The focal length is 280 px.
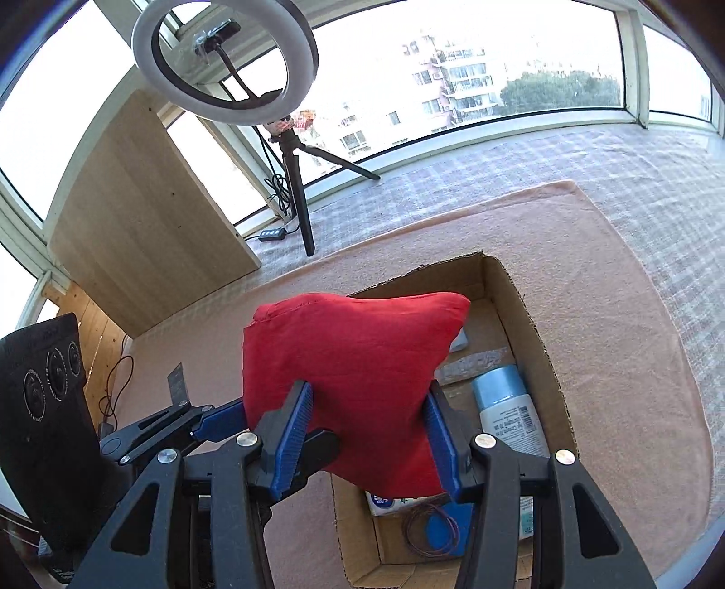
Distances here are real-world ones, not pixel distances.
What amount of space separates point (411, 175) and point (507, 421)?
415 mm

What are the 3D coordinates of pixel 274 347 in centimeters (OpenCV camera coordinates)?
(-4.2, 1.6, 12.7)

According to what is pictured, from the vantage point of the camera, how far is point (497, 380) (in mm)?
200

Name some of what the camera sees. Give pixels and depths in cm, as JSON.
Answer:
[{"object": "open cardboard box", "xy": [539, 345], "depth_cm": 17.1}]

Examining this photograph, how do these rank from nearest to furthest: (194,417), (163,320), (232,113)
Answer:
(194,417)
(232,113)
(163,320)

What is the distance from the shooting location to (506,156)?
1.240 ft

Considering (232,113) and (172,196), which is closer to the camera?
(232,113)

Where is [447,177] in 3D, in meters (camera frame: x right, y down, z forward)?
(0.137, -0.223, 0.405)

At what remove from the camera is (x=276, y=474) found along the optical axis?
6.6cm

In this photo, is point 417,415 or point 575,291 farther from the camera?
point 575,291

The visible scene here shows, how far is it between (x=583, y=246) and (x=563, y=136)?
1.033 ft

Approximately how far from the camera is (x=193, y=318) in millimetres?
492

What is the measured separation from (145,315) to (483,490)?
2.479 ft

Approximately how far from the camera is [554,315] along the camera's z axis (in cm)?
23.2

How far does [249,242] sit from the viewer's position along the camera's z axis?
0.533 metres

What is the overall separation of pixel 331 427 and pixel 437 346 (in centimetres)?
5.9

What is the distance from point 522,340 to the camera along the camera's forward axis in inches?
7.94

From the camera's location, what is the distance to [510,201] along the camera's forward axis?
0.325 m
